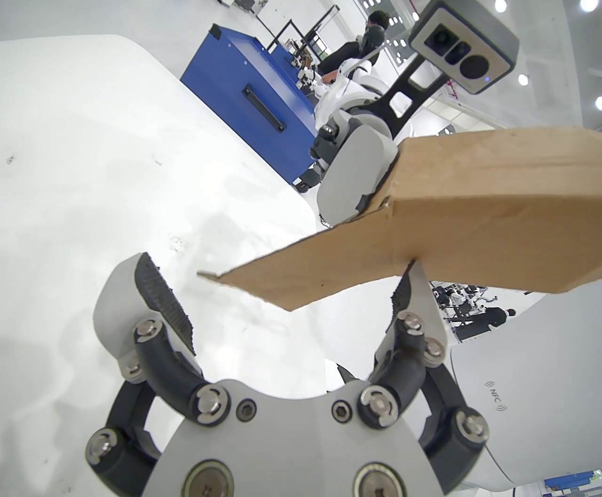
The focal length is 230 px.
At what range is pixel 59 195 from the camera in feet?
0.656

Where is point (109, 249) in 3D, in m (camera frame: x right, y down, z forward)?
(-0.179, -0.005, 0.212)

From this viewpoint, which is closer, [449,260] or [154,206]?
[449,260]

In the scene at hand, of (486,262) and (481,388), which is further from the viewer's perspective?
(481,388)

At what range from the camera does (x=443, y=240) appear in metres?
0.096

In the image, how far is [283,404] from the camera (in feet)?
0.189

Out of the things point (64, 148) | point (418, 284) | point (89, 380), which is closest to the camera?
point (418, 284)

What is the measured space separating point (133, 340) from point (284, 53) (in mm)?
3015

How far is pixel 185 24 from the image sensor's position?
9.069 ft

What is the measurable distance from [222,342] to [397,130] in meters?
0.292

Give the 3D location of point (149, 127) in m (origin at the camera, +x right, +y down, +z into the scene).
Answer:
(-0.226, -0.199, 0.341)

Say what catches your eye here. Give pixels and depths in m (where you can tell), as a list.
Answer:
- carton (329, 264)
- blue cabinet (244, 90): 0.549 m

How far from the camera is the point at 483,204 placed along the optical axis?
3.08 inches

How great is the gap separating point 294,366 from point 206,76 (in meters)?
0.684

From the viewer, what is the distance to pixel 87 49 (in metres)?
0.317

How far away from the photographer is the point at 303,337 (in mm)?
358

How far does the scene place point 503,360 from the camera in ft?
0.990

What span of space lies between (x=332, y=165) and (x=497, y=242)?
0.100m
